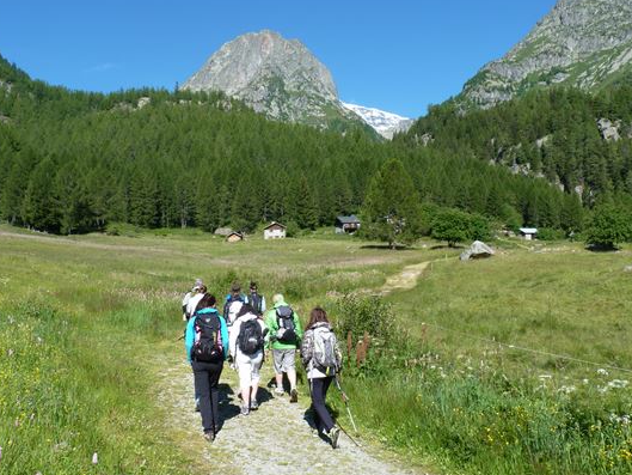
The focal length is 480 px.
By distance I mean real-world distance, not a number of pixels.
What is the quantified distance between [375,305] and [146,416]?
8.54 m

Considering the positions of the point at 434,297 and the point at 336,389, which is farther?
the point at 434,297

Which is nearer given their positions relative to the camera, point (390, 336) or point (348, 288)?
point (390, 336)

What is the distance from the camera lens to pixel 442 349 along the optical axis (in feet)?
48.5

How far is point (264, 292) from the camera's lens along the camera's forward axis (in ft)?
98.0

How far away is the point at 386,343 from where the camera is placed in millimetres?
13996

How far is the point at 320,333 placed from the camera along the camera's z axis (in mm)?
9236

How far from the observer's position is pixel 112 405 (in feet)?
29.2

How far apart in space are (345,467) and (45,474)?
4467mm

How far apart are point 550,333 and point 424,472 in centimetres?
1308

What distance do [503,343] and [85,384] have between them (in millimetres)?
13929

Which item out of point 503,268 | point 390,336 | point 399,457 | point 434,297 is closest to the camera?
point 399,457

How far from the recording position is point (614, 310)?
22.2 m

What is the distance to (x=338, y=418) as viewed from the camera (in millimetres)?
10064

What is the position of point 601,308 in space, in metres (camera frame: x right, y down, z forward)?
(13.32, 3.30, 22.77)

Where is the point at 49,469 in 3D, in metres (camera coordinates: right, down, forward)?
(-2.70, 2.35, 4.81)

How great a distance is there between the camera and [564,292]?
88.6ft

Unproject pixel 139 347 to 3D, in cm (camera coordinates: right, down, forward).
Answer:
(-588, 366, 1582)

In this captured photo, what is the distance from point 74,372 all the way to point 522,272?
33383mm

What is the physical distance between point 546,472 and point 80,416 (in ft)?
22.6

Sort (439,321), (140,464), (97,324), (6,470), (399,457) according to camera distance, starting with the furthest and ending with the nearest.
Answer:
(439,321) → (97,324) → (399,457) → (140,464) → (6,470)

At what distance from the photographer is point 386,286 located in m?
36.3

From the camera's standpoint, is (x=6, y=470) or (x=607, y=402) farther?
(x=607, y=402)
